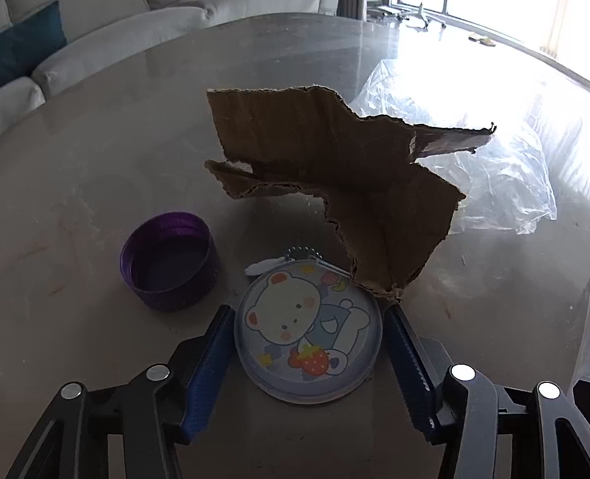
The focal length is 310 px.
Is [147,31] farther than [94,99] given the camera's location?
Yes

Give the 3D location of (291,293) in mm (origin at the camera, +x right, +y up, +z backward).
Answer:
(-1, -20, -113)

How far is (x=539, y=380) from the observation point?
9.5cm

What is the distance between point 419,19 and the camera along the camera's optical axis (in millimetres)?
2365

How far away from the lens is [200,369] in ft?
0.261

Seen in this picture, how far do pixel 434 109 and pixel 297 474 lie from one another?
27.8cm

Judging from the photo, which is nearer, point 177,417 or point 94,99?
point 177,417

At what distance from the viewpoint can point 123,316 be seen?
0.126 m

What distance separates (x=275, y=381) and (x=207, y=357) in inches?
1.03

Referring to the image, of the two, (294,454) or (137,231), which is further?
(137,231)

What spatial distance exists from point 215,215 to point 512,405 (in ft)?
0.509

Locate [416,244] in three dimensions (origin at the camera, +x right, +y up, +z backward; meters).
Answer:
(0.045, -0.002, -0.109)

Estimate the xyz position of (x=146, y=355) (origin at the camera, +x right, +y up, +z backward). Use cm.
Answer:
(-6.3, -4.9, -11.4)

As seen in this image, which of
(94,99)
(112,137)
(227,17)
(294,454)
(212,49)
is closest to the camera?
(294,454)

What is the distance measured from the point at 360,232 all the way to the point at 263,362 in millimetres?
59

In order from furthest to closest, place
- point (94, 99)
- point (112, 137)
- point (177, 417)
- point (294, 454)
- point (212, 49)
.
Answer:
point (212, 49) > point (94, 99) > point (112, 137) > point (294, 454) > point (177, 417)

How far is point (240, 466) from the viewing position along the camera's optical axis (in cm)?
8.7

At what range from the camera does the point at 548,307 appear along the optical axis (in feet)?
0.381

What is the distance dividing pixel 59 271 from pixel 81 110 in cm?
25.9

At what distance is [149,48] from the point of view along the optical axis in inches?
17.31

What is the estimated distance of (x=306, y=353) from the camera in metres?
0.100

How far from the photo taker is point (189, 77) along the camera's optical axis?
307 millimetres

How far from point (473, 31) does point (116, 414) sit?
3.868 metres
